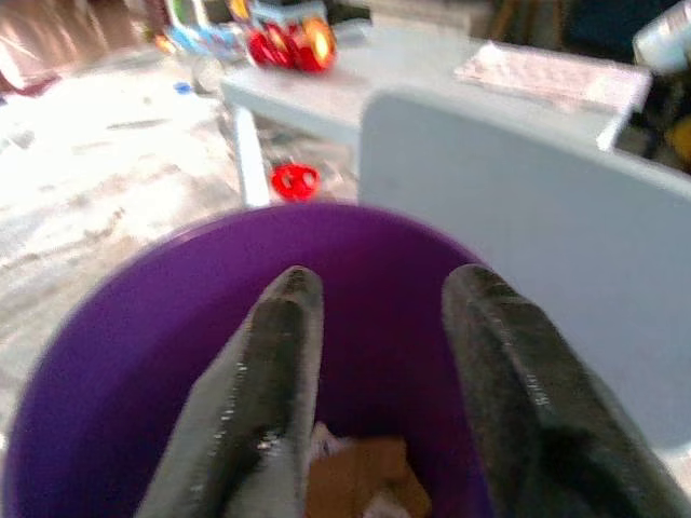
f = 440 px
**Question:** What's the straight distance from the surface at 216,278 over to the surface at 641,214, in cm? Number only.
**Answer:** 29.5

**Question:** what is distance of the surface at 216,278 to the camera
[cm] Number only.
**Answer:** 33.0

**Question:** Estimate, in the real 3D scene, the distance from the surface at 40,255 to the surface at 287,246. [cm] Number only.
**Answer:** 119.9

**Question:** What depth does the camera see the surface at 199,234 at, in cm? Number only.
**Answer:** 30.7

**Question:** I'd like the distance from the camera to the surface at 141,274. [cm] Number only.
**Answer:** 28.9

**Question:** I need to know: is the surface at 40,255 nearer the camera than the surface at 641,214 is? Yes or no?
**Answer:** no

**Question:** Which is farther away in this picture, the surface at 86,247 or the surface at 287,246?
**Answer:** surface at 86,247

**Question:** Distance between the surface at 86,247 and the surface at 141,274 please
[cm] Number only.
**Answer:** 112.1

